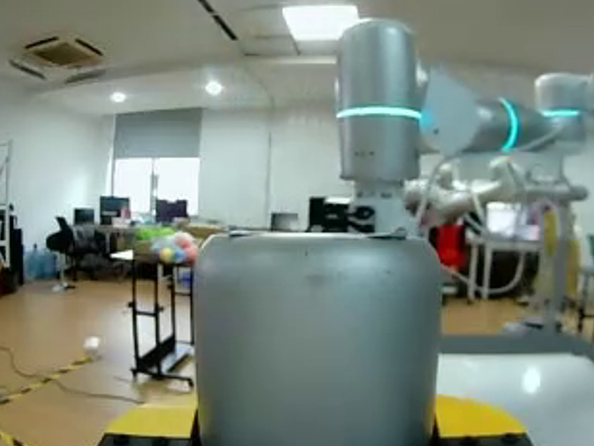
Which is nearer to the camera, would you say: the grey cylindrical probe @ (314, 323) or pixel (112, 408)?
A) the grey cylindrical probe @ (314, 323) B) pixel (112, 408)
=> A
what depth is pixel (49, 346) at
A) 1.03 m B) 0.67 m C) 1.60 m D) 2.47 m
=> D
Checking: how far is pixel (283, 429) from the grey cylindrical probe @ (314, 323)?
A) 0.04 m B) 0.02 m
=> B
